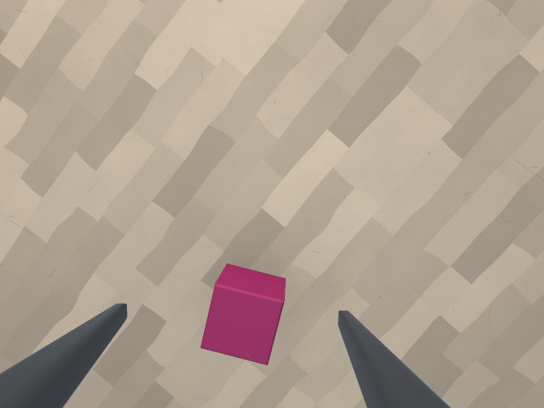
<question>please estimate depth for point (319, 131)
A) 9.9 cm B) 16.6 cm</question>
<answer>B</answer>
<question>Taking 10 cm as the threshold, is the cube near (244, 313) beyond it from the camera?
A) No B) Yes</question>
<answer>B</answer>
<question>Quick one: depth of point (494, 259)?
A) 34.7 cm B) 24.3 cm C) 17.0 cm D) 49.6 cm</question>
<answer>C</answer>
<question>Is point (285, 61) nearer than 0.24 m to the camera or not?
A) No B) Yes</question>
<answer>B</answer>
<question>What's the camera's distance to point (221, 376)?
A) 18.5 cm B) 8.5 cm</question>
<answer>A</answer>
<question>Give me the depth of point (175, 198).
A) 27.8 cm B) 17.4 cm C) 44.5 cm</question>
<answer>B</answer>
